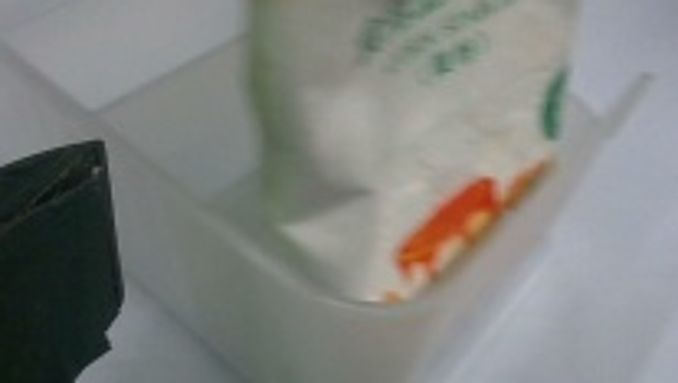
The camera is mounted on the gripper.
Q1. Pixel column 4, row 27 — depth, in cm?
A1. 29.5 centimetres

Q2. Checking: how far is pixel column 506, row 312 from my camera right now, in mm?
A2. 249 millimetres

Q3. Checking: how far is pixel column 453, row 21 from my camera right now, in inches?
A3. 6.9 inches

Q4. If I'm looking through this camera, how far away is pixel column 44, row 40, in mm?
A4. 245 millimetres

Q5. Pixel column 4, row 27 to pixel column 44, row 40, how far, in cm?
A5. 6.4 centimetres

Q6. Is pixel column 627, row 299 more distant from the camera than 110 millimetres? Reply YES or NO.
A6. YES

